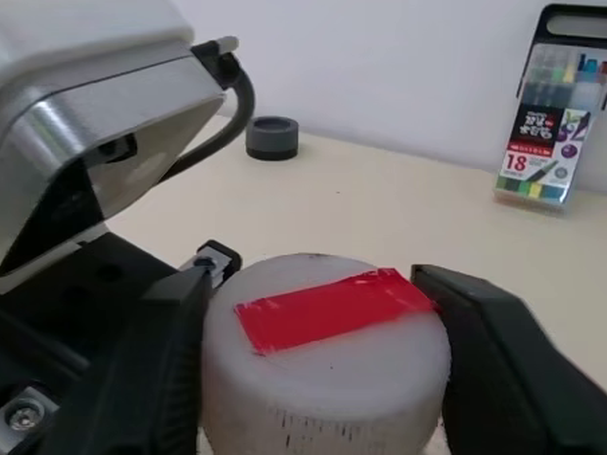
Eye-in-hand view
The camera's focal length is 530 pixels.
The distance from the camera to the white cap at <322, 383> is 7.5 centimetres.
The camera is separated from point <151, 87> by 8.2 centimetres.
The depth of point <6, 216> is 7.5 centimetres.
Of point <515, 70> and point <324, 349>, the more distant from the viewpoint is point <515, 70>.
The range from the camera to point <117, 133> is 7.4 centimetres.
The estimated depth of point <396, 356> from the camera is 8.0 centimetres.
